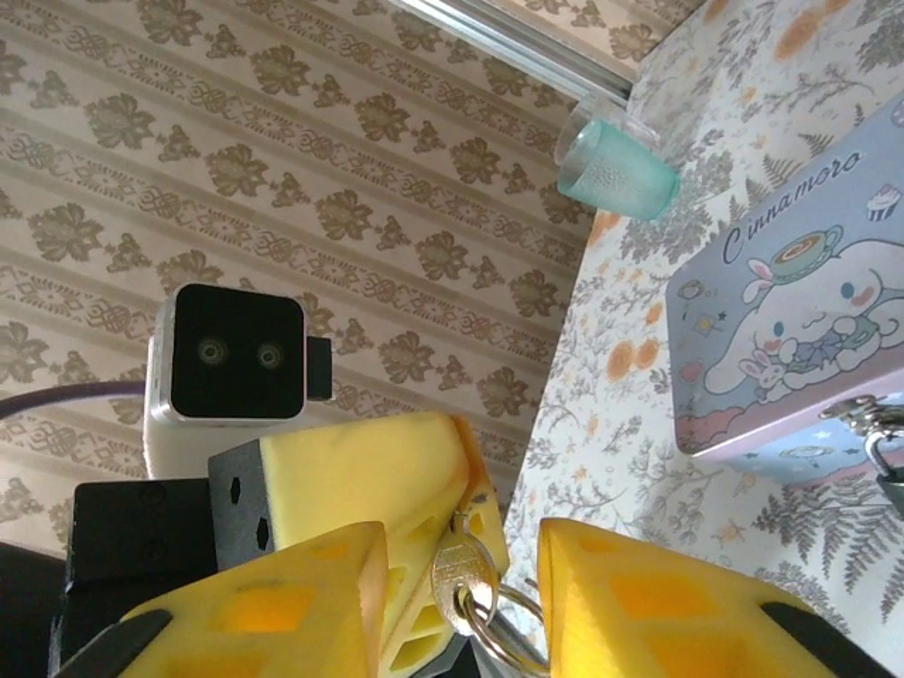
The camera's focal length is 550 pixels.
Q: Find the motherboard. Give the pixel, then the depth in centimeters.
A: No motherboard in this image
Q: Find the Cinnamoroll tin. Give the pixel, then the depth in centimeters.
A: x=793, y=339, 25.1 cm
